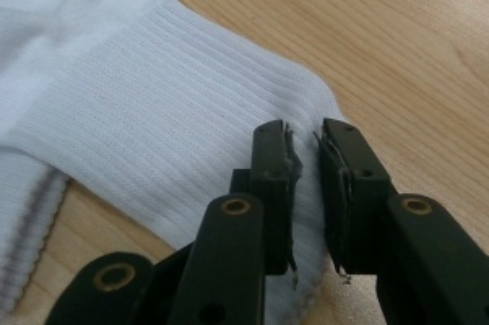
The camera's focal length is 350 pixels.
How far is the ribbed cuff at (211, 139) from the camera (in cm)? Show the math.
Actual size ≈ 6.3 cm
Opposite edges: (151, 228), (271, 54)
Apparent size = √((271 − 151)² + (228 − 54)²) = 211 px
Depth = focal length × actual size ÷ apparent size = 350 × 6.3 ÷ 211 = 10.5 cm
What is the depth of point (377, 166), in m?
0.078
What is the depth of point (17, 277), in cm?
9.0
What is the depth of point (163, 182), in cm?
9.5
